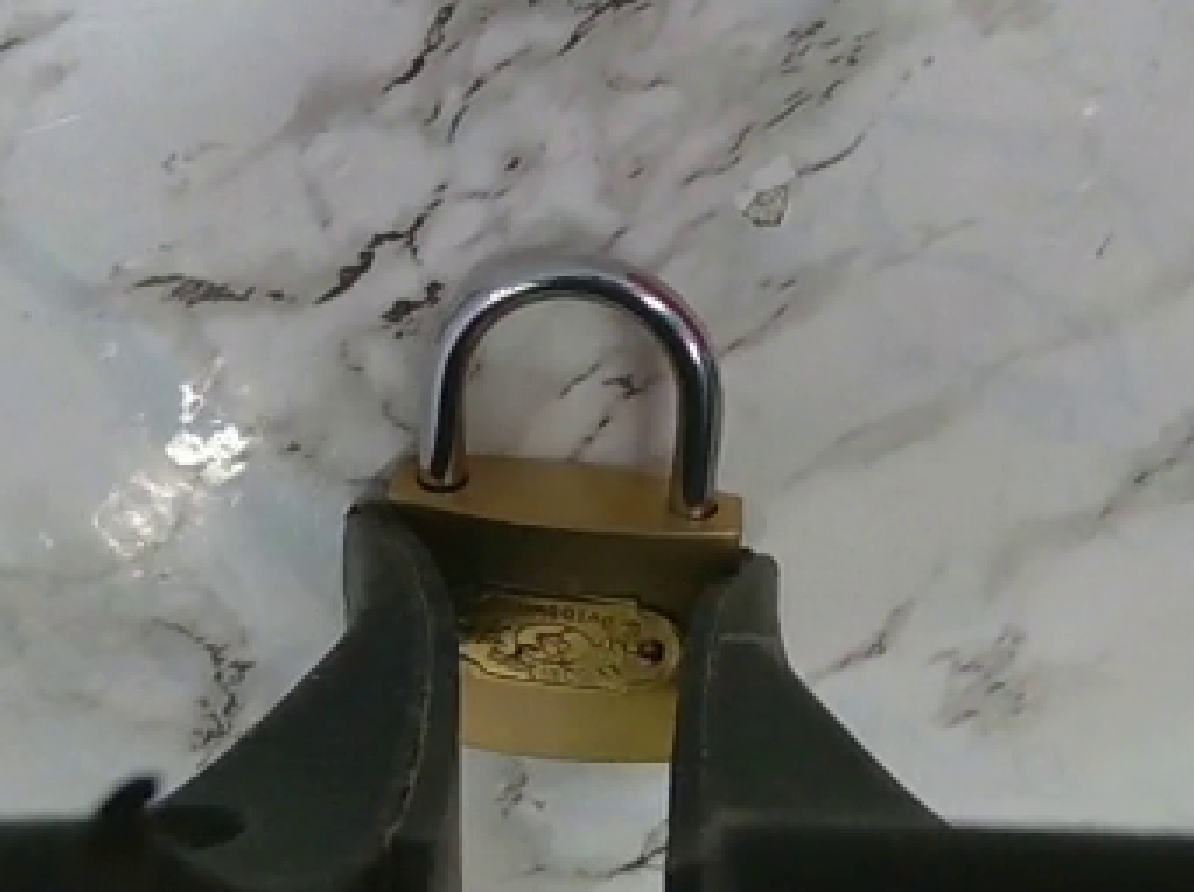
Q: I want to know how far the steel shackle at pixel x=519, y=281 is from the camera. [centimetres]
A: The camera is 13.8 centimetres from the steel shackle at pixel x=519, y=281.
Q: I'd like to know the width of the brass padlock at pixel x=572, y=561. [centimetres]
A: I'd put it at 3.6 centimetres.
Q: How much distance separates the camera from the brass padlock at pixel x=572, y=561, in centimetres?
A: Depth: 14.5 centimetres.
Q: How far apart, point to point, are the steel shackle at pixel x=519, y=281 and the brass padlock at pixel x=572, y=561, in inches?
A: Just about 1.2 inches.
